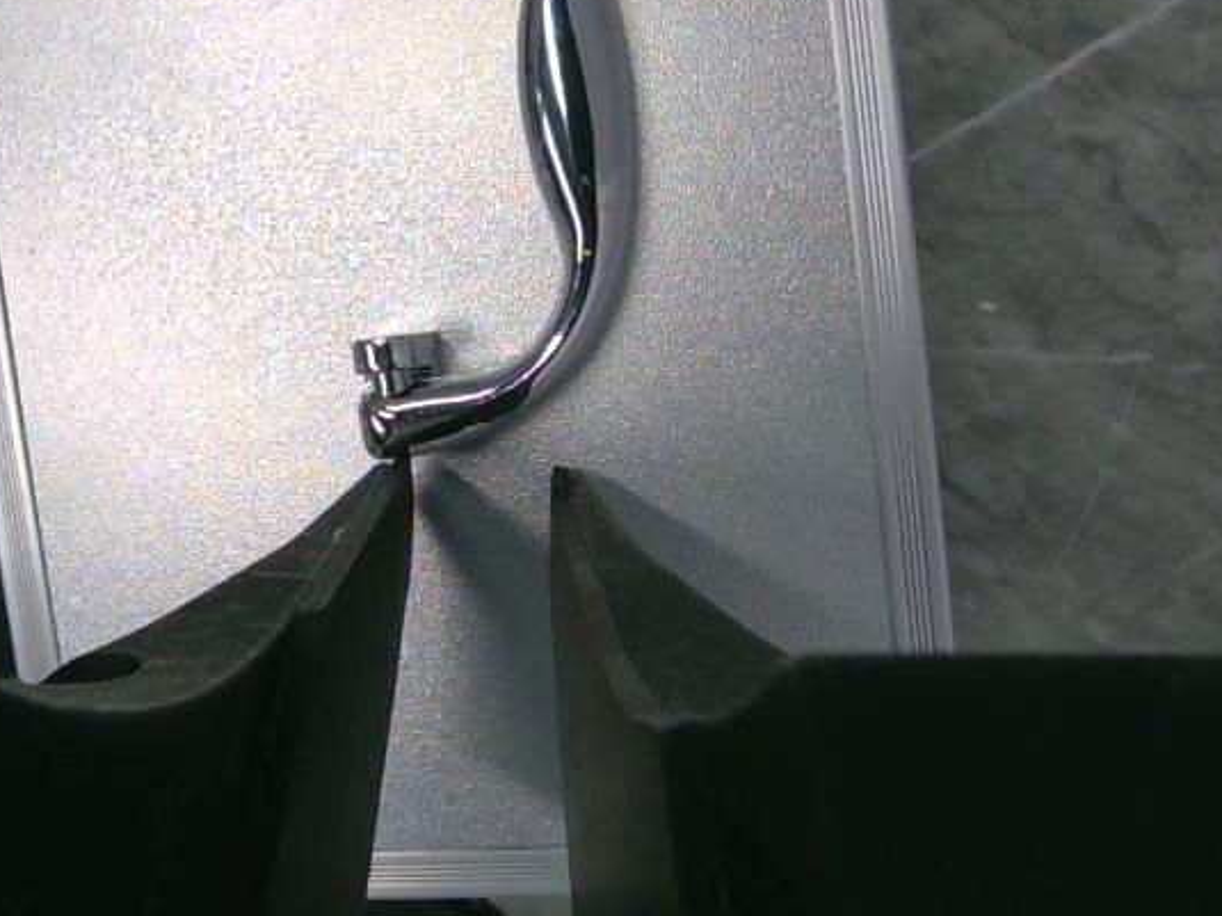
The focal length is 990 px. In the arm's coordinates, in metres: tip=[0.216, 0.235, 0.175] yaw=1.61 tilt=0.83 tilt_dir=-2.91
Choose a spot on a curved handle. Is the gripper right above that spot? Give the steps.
Curved handle: at (425, 407)
Where the gripper would land: (479, 484)
Error right in the image: about -0.006 m
Error up in the image: about 0.012 m
Image right, in the arm's axes = (cos(yaw), sin(yaw)) = (cos(1.61), sin(1.61)) = (-0.039, 0.999)
Image up, in the arm's axes = (-sin(yaw), cos(yaw)) = (-0.999, -0.039)
Move = error right * image right + error up * image up = -0.006 * (-0.039, 0.999) + 0.012 * (-0.999, -0.039) = (-0.012, -0.006) m
Target = tip + move = (0.216, 0.235) + (-0.012, -0.006) = (0.204, 0.229) m
Length of the move = sqrt((-0.012)^2 + (-0.006)^2) = 0.013 m
Lined up (within 0.02 m)? 0.013 < 0.02, so yes
